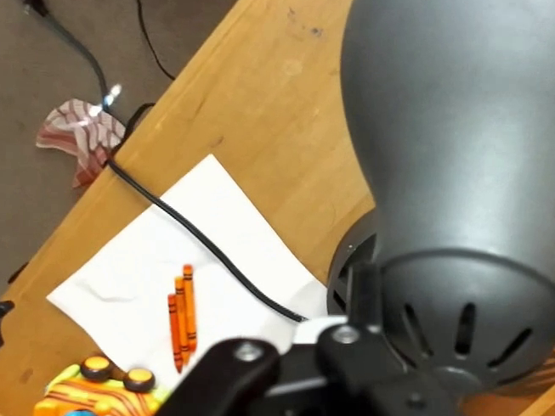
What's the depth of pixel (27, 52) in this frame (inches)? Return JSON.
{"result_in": 53}
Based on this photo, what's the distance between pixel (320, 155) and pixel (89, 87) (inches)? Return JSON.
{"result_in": 36}
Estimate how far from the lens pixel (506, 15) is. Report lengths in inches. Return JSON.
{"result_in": 6}
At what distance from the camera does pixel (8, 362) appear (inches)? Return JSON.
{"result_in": 26}
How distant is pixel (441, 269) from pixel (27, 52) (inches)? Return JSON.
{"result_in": 53}
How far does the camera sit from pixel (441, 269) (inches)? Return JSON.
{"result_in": 6}
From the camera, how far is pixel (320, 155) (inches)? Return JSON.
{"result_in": 22}
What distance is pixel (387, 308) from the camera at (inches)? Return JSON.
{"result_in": 6}
